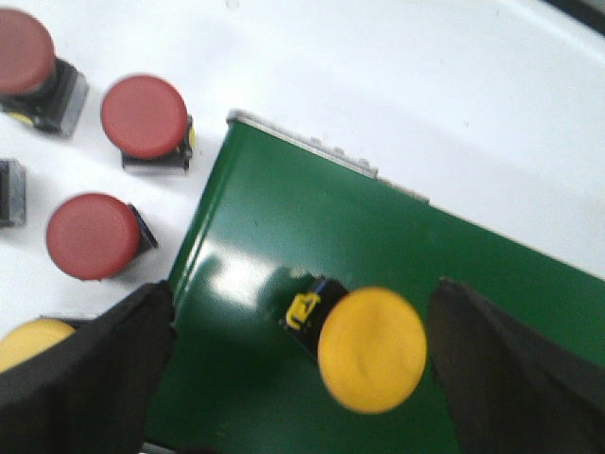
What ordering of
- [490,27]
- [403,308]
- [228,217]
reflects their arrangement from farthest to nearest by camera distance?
1. [490,27]
2. [228,217]
3. [403,308]

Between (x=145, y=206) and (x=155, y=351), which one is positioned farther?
(x=145, y=206)

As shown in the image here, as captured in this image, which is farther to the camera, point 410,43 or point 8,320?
point 410,43

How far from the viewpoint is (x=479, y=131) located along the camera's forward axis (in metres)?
0.335

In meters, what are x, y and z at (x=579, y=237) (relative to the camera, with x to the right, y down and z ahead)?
(0.202, 0.023, 0.343)

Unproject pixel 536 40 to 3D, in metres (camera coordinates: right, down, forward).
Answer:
(0.177, -0.126, 0.356)

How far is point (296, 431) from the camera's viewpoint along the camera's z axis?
0.217m

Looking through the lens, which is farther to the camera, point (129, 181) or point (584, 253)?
point (584, 253)

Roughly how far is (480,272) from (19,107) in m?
0.253

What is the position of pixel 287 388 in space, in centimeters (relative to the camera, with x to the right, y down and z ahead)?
(-0.7, 8.6, 21.9)

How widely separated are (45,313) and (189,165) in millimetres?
116

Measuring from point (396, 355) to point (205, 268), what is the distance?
0.099 metres

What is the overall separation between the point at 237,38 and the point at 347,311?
0.212 metres

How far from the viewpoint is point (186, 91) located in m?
0.294

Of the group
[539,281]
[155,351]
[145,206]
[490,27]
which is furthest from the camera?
[490,27]

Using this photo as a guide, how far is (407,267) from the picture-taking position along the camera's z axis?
0.239m

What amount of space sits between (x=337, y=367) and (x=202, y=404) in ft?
0.274

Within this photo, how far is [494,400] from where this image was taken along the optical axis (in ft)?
0.285

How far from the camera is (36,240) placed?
26.8cm

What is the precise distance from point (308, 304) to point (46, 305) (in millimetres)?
159

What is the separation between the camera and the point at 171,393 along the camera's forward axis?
20.8cm

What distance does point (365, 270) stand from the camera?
23.4cm

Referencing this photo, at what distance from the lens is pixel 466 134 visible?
0.333 m
